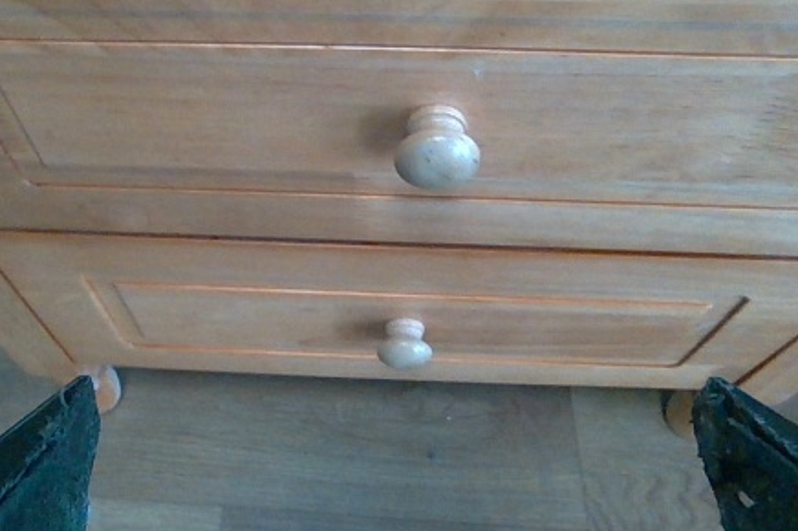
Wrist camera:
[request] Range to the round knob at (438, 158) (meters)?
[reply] Looks like 0.209 meters.
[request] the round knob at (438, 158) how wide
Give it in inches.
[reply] About 0.9 inches.
